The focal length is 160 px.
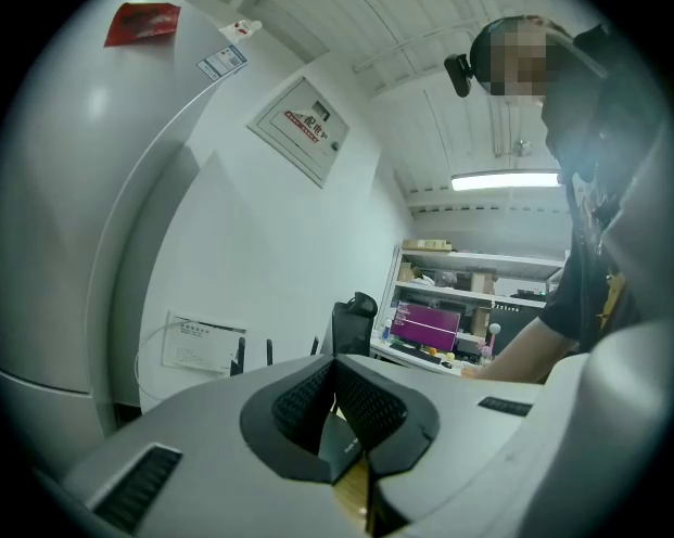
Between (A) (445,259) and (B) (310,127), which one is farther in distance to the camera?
(A) (445,259)

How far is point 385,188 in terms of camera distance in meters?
1.768

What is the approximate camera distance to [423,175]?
187.1cm

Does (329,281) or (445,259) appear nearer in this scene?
(329,281)

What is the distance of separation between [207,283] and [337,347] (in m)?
0.799

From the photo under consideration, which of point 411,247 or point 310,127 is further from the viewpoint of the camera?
point 411,247

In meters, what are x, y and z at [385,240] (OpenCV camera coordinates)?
(0.572, -0.339, 1.861)

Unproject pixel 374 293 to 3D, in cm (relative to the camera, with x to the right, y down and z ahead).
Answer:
(42.5, 27.4, 179.3)

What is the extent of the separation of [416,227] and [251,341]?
9.213 ft

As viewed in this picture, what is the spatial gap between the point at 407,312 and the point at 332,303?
0.903 metres

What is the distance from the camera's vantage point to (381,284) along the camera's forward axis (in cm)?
189.4

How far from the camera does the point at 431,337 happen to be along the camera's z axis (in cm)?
128.7

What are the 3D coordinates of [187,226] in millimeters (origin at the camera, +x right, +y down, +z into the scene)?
(-503, -146, 428)

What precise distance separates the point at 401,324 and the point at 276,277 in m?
1.299

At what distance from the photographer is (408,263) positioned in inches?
75.78

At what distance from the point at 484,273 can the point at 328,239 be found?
1.905 metres

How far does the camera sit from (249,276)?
61.2 cm

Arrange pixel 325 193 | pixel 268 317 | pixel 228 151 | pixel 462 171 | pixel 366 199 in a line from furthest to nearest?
1. pixel 462 171
2. pixel 366 199
3. pixel 325 193
4. pixel 268 317
5. pixel 228 151

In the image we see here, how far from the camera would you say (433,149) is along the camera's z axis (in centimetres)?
145.1

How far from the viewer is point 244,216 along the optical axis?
1.876 feet

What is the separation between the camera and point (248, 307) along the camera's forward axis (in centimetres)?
61.7

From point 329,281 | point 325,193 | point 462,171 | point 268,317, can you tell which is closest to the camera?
point 268,317

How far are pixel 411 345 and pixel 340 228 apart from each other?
4.263 feet
